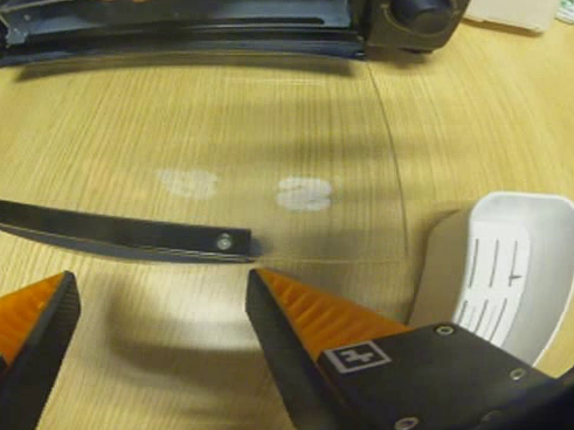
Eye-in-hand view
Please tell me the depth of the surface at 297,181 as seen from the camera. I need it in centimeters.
22
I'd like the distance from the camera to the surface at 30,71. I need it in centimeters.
24
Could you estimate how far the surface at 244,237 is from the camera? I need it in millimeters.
190
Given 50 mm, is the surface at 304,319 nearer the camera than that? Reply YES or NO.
NO
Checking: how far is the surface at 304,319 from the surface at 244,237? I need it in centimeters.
8
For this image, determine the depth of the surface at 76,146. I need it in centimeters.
22
